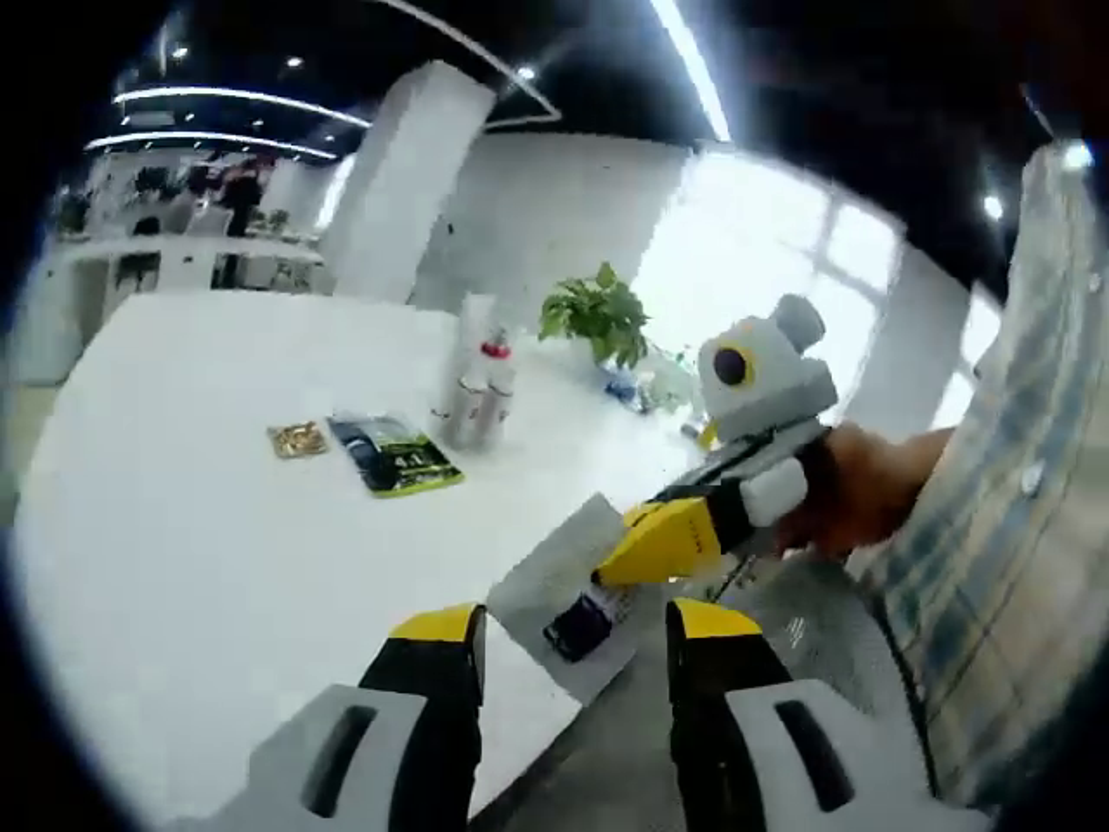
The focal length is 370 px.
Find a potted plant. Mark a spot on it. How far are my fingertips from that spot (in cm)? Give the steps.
Where the fingertips would meet: pixel (564, 579), depth: about 12.4 cm
Potted plant: pixel (595, 311), depth: about 109.1 cm
Forward = object depth - fingertip depth = 109.1 - 12.4 = 96.7 cm
Right of the fingertips: about 7.5 cm
Down from the fingertips: about -44.5 cm
Distance = sqrt(forward^2 + right^2 + down^2) = sqrt(96.7^2 + 7.5^2 + (-44.5)^2) = 106.7 cm
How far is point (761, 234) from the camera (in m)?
2.064
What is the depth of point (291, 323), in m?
0.578
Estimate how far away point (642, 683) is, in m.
0.231
